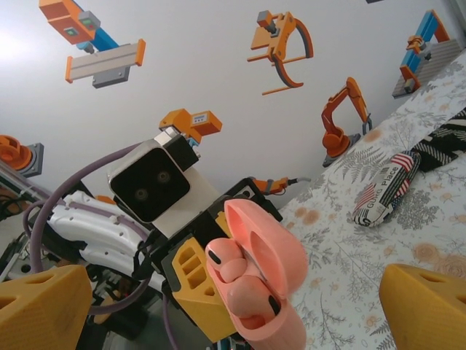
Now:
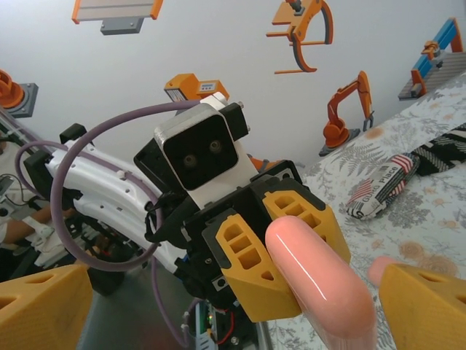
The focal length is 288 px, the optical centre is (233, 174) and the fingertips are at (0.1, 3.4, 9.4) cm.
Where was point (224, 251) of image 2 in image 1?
[177, 275]
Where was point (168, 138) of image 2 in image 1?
[114, 177]
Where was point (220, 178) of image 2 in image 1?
[179, 206]
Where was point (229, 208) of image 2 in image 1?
[189, 234]
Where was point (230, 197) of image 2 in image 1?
[191, 222]
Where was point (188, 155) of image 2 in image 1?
[139, 190]
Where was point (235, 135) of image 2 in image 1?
[185, 164]
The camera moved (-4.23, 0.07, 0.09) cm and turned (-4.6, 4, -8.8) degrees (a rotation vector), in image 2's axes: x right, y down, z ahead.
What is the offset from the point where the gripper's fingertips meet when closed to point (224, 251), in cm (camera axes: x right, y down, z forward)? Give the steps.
In image 1: (177, 275)
Lens distortion: small
Without the rotation = (177, 275) rotated by (4.6, -4, 8.8) degrees = (144, 240)
Shift in x = 144 - 224 = -80 px
Pixels from centre = 144 - 233 = -89 px
Depth = (focal length * move right - pixels from centre * move ahead) / shift = (288 * (-4.23) - (-89) * 0.09) / (-80) = (-1218.24 - (-8.01)) / (-80) = -1210.23 / (-80) = 15.1 cm
Right of the camera = (x - centre x) * depth / focal length = (224 - 233) * 15.1 / 288 = -0.5 cm
Down from the camera = (y - centre y) * depth / focal length = (251 - 174) * 15.1 / 288 = 4.0 cm
From the fingertips = (right, down, depth) - fingertips = (-0.5, 4.0, 15.1) - (0.1, 3.4, 9.4) = (-0.6, 0.6, 5.7) cm
Would the fingertips close on that exact spot? no
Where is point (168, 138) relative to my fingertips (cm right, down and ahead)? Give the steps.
In image 1: (114, 177)
Lens distortion: small
Without the rotation = (114, 177) rotated by (4.6, -4, 8.8) degrees = (92, 133)
Shift in x = 92 - 168 = -76 px
Pixels from centre = 92 - 233 = -141 px
Depth = (focal length * move right - pixels from centre * move ahead) / shift = (288 * (-4.23) - (-141) * 0.09) / (-76) = (-1218.24 - (-12.69)) / (-76) = -1205.55 / (-76) = 15.9 cm
Right of the camera = (x - centre x) * depth / focal length = (168 - 233) * 15.9 / 288 = -3.6 cm
Down from the camera = (y - centre y) * depth / focal length = (138 - 174) * 15.9 / 288 = -2.0 cm
From the fingertips = (right, down, depth) - fingertips = (-3.6, -2.0, 15.9) - (0.1, 3.4, 9.4) = (-3.7, -5.4, 6.5) cm
Would the fingertips close on that exact spot? no
